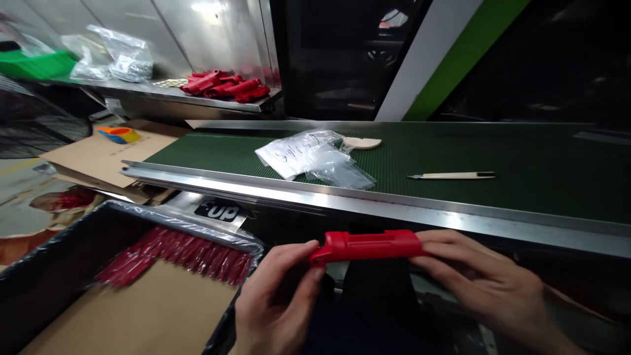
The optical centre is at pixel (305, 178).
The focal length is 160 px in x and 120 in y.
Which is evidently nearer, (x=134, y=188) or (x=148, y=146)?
(x=134, y=188)

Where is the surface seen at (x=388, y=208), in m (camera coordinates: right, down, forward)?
(0.151, 0.072, 0.287)

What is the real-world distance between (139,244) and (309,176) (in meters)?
0.681

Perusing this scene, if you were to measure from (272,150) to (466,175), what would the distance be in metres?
0.450

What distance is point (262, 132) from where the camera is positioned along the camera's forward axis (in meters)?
0.590

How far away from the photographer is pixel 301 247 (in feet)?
0.491

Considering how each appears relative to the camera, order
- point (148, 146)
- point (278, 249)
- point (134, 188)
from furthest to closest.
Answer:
point (148, 146), point (134, 188), point (278, 249)

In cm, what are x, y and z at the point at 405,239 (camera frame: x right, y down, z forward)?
(9.7, 7.9, 15.4)

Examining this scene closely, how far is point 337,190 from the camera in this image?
12.77 inches

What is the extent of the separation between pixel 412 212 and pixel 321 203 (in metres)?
0.164

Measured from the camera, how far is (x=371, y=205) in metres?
0.295

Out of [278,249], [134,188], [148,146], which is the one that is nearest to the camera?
[278,249]

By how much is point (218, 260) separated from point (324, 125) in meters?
0.663

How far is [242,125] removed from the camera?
0.629 m

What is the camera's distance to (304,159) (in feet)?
1.321

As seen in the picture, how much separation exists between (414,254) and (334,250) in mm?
79

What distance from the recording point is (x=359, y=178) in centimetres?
35.0

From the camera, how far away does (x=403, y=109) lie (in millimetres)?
474

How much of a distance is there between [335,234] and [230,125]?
2.268ft

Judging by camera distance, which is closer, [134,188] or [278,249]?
[278,249]

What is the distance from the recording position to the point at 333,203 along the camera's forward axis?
309mm

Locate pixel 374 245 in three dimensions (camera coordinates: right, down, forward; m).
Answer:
(0.065, 0.084, 0.150)
